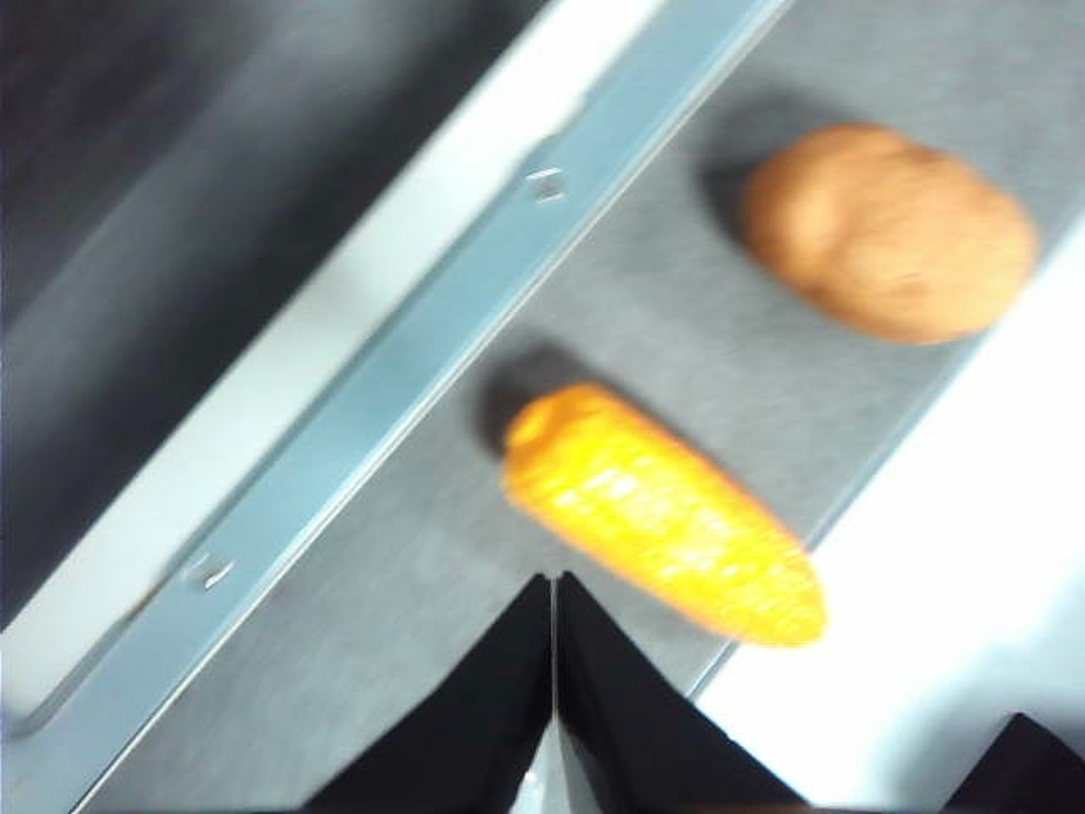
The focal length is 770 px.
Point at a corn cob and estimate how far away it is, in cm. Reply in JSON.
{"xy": [662, 516], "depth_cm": 22.6}
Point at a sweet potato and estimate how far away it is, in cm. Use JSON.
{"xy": [889, 231], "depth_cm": 21.7}
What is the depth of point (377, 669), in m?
0.262
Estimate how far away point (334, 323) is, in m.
0.198
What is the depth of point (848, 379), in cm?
28.4
